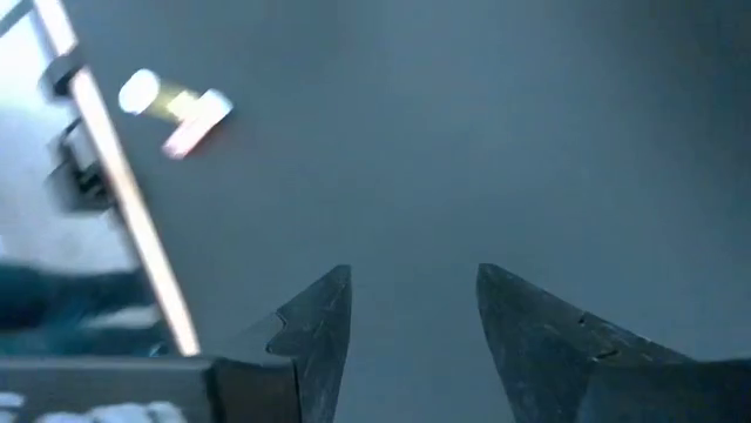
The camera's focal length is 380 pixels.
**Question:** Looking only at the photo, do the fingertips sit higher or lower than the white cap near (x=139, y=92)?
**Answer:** Lower

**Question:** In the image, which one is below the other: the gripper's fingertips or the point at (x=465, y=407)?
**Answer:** The point at (x=465, y=407)

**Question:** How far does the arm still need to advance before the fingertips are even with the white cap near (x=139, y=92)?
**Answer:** Around 25.1cm

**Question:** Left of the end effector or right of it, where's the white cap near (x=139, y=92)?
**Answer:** Left

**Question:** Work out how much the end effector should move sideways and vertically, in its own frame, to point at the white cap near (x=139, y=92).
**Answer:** Left 22.1cm; up 4.0cm

